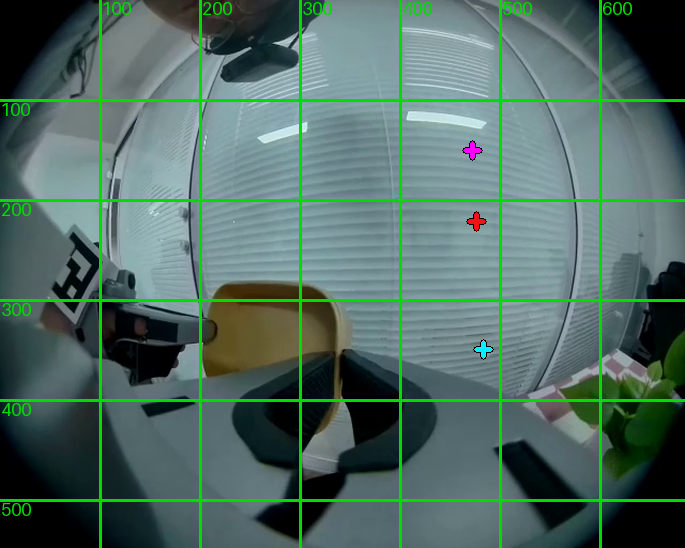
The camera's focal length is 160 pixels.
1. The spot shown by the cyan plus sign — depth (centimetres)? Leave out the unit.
42.9
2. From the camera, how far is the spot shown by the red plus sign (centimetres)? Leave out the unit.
37.6
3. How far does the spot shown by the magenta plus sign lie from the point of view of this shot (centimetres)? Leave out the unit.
33.4
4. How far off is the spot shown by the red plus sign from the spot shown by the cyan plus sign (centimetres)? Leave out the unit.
44.5
